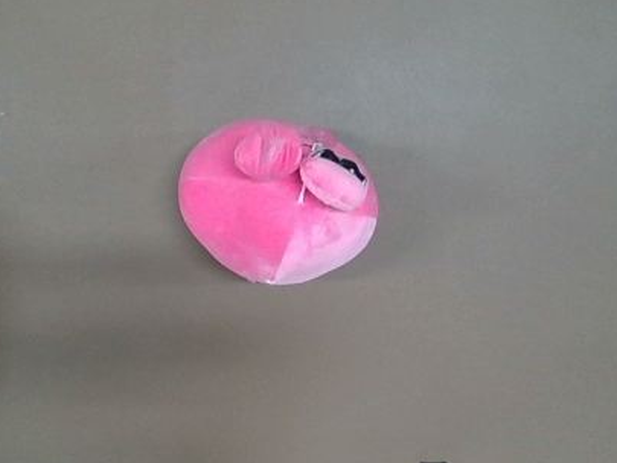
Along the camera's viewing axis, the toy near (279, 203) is 0.482 meters out.
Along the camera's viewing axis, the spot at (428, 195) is 0.635 meters out.
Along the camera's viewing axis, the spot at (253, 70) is 0.615 meters out.
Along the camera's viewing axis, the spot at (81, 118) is 0.617 meters out.
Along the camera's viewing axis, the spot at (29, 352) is 0.646 meters out.
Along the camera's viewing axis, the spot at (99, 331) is 0.645 meters out.
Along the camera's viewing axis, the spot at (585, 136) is 0.631 meters out.
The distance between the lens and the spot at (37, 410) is 0.654 meters.
